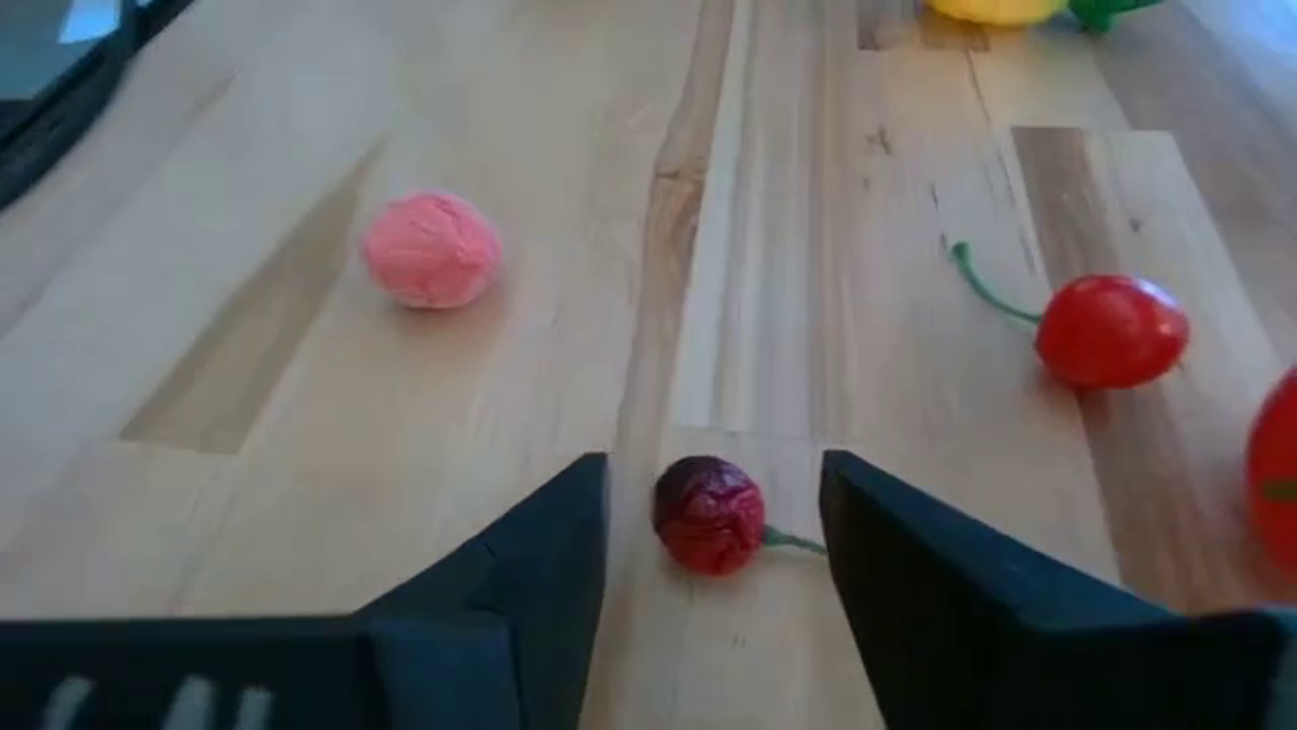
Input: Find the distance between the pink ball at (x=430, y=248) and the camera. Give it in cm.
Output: About 14.8 centimetres.
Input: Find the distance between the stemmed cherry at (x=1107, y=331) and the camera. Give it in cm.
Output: About 12.8 centimetres.
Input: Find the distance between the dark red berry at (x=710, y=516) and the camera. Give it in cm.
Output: About 11.6 centimetres.
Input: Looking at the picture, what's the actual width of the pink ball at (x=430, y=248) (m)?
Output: About 0.028 metres.
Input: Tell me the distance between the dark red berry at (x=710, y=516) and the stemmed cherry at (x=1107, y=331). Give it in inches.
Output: About 3.4 inches.
